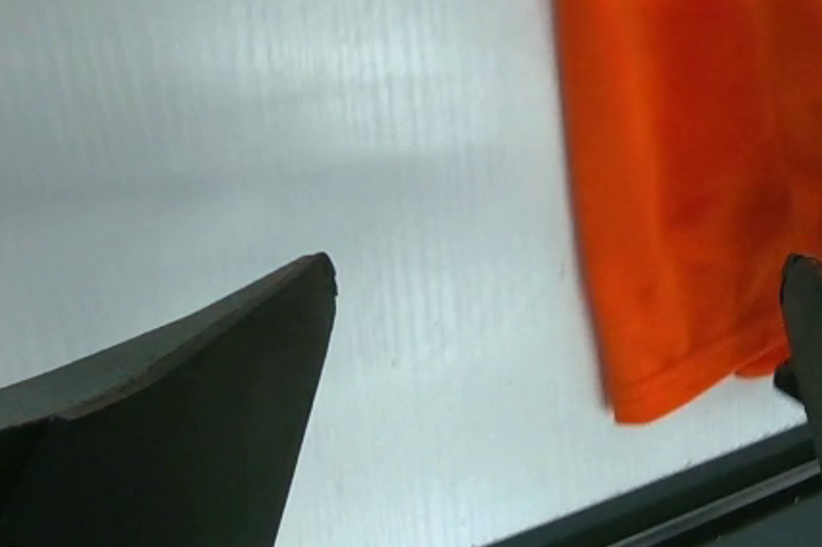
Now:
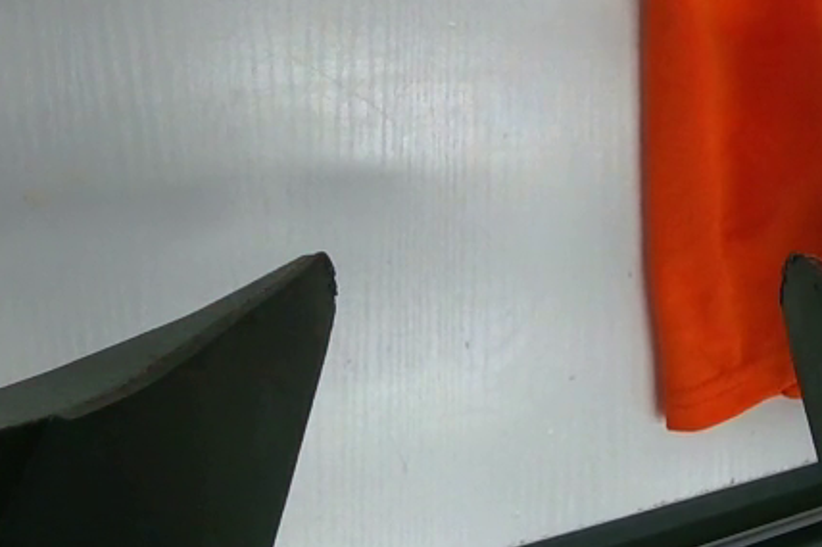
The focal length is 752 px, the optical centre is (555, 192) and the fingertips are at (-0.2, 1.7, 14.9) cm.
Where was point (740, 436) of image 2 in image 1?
[690, 422]
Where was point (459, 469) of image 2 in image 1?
[399, 484]
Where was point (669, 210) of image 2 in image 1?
[600, 203]
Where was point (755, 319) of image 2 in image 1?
[699, 308]
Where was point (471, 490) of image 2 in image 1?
[414, 503]
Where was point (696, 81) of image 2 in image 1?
[616, 67]
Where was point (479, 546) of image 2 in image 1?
out of view
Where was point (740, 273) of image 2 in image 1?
[682, 261]
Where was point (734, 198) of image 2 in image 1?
[670, 184]
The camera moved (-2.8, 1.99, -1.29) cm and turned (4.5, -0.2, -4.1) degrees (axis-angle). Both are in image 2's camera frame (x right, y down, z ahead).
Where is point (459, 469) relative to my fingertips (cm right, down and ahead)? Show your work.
Match in image 1: (399, 484)
Lens distortion: small
Without the rotation = (399, 484) rotated by (-4.5, 0.2, 4.1) degrees = (373, 542)
Parallax in x = 373 − 459 = -86 px
Pixels from centre = 373 − 555 = -182 px
Depth = (focal length × move right − pixels from centre × move ahead) ÷ parallax = (752 × (-2.8) − (-182) × (-1.29)) ÷ (-86) = (-2105.6 − 234.78) ÷ (-86) = -2340.38 ÷ (-86) = 27.2 cm
Right of the camera = (x − centre x) × depth ÷ focal length = (459 − 555) × 27.2 ÷ 752 = -3.5 cm
Down from the camera = (y − centre y) × depth ÷ focal length = (469 − 192) × 27.2 ÷ 752 = 10.0 cm
Offset = (right, down, depth) − fingertips = (-3.5, 10.0, 27.2) − (-0.2, 1.7, 14.9) = (-3.3, 8.3, 12.3) cm
Between the fingers? no
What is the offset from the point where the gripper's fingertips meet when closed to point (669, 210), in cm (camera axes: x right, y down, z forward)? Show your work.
Match in image 1: (600, 203)
Lens distortion: small
Without the rotation = (600, 203) rotated by (-4.5, 0.2, 4.1) degrees = (600, 266)
Parallax in x = 600 − 669 = -69 px
Pixels from centre = 600 − 555 = 45 px
Depth = (focal length × move right − pixels from centre × move ahead) ÷ parallax = (752 × (-2.8) − 45 × (-1.29)) ÷ (-69) = (-2105.6 − (-58.05)) ÷ (-69) = -2047.55 ÷ (-69) = 29.7 cm
Right of the camera = (x − centre x) × depth ÷ focal length = (669 − 555) × 29.7 ÷ 752 = 4.5 cm
Down from the camera = (y − centre y) × depth ÷ focal length = (210 − 192) × 29.7 ÷ 752 = 0.7 cm
Offset = (right, down, depth) − fingertips = (4.5, 0.7, 29.7) − (-0.2, 1.7, 14.9) = (4.7, -1.0, 14.8) cm
Between the fingers? no
